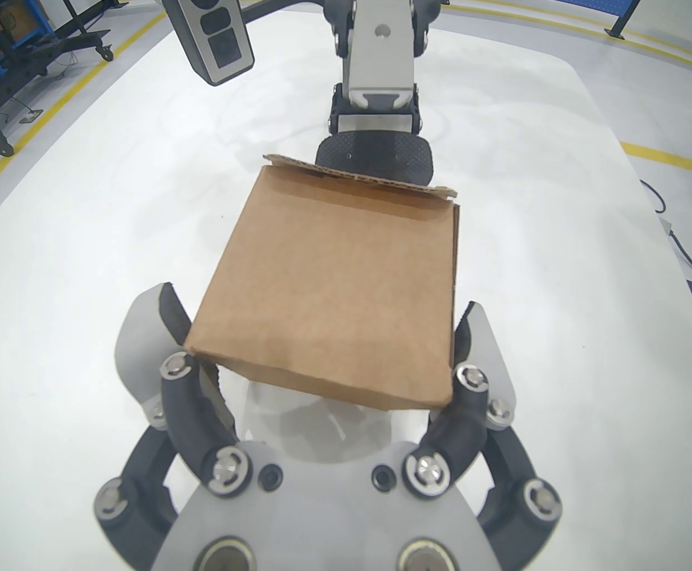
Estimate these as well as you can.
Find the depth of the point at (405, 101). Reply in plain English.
The point at (405, 101) appears at a camera distance of 0.153 m.
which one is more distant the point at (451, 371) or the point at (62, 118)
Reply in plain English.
Of the point at (451, 371) and the point at (62, 118), the camera is farther from the point at (62, 118).
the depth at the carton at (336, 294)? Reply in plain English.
The distance between the lens and the carton at (336, 294) is 0.090 m.
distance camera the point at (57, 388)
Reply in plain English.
The point at (57, 388) has a depth from the camera of 0.134 m.
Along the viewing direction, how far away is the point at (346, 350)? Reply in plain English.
The distance between the lens and the point at (346, 350) is 0.080 m.
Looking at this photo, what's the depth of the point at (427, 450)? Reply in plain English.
The point at (427, 450) has a depth from the camera of 0.061 m.
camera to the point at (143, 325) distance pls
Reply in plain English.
In camera coordinates, the point at (143, 325) has a depth of 0.079 m.
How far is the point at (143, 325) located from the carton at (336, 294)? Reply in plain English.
Measured point to point, the point at (143, 325) and the carton at (336, 294) are 0.063 m apart.
